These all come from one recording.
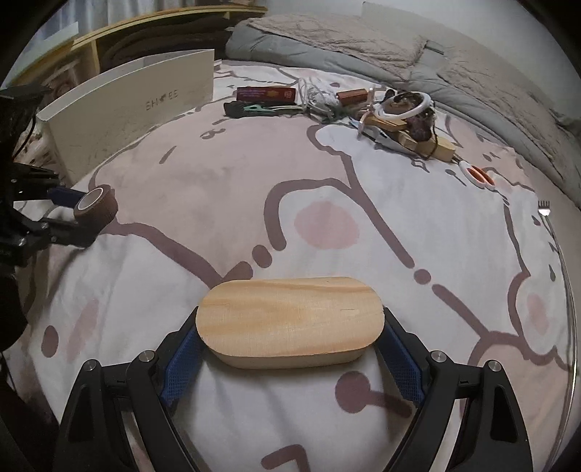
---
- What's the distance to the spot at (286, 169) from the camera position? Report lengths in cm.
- about 18.8 cm
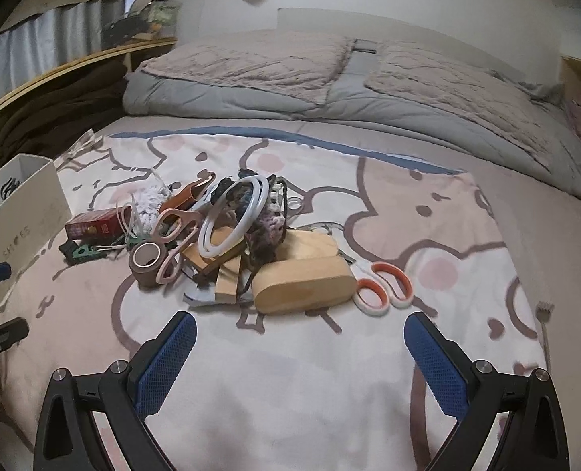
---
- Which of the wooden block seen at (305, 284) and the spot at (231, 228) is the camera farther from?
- the spot at (231, 228)
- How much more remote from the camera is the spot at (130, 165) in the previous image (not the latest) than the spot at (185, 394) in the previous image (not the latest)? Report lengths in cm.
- about 11.8 cm
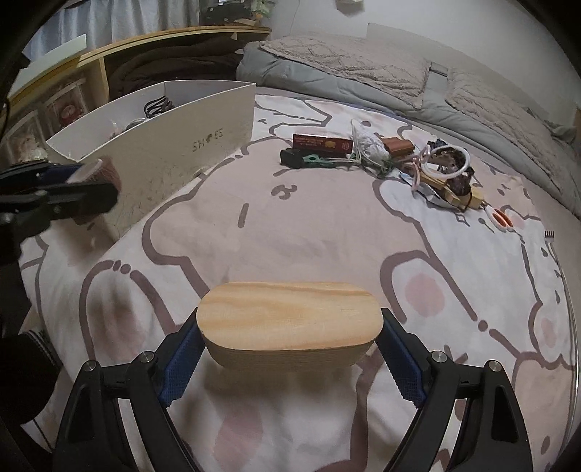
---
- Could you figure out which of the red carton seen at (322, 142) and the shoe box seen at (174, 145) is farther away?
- the red carton
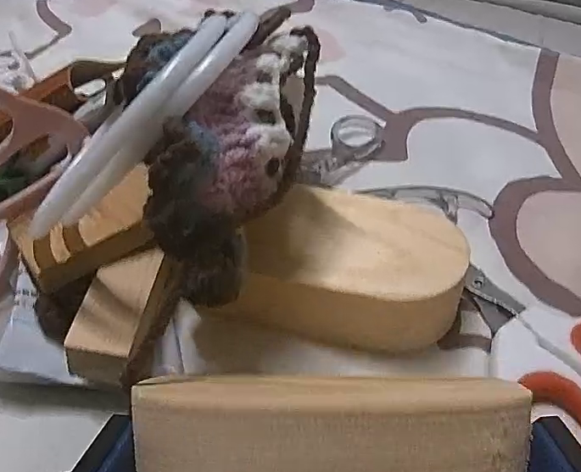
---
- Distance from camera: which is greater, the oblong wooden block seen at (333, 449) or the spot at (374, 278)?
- the spot at (374, 278)
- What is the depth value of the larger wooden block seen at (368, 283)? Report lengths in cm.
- about 13.4 cm
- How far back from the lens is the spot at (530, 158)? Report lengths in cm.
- about 22.4 cm
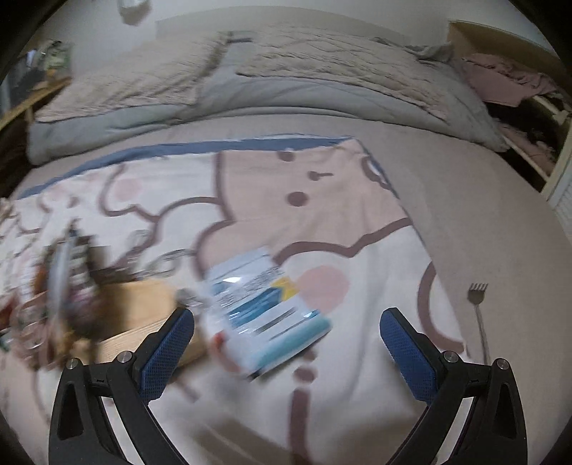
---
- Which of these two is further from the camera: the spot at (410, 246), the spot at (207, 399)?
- the spot at (410, 246)
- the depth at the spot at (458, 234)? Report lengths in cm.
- about 23.6 cm
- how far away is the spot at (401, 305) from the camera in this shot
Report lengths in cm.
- about 15.6 cm
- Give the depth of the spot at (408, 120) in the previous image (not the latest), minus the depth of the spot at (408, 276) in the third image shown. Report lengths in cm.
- 6.0 cm
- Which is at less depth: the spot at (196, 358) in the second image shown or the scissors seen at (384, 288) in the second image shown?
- the spot at (196, 358) in the second image shown
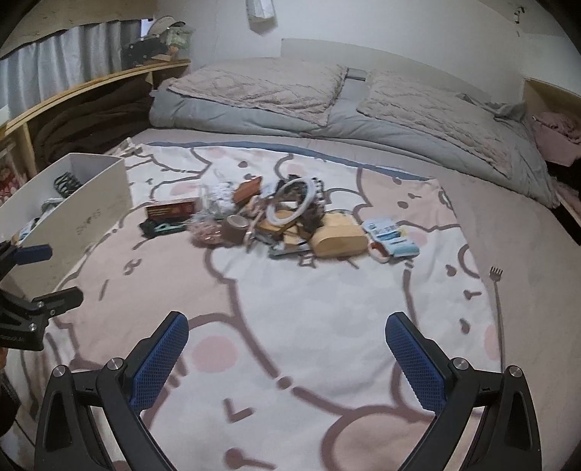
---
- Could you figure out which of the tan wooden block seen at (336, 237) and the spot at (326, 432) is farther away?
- the tan wooden block seen at (336, 237)
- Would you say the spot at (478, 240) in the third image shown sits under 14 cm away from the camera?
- no
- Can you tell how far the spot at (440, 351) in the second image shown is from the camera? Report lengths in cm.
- about 6.9 cm
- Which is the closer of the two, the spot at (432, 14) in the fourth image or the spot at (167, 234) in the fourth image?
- the spot at (167, 234) in the fourth image
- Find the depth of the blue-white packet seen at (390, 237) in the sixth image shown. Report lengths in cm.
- about 34.5 cm
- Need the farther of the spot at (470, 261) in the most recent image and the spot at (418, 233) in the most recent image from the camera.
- the spot at (418, 233) in the most recent image
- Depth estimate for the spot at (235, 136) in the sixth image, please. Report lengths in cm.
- about 77.0 cm
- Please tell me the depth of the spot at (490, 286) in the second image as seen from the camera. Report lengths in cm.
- about 19.3 cm
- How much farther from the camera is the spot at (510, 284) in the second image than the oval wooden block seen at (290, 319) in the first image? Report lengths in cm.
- 9.7 cm
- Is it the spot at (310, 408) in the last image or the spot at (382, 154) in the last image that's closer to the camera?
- the spot at (310, 408) in the last image
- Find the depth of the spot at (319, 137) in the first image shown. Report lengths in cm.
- about 23.5 cm
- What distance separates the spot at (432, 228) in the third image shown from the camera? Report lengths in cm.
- about 23.0 cm
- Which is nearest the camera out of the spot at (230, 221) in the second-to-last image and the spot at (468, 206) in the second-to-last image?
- the spot at (230, 221) in the second-to-last image
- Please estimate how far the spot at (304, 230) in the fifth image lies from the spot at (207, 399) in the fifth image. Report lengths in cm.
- about 17.2 cm
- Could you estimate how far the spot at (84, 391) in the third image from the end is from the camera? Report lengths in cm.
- about 12.8 cm
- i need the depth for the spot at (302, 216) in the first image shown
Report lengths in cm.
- about 15.6 cm
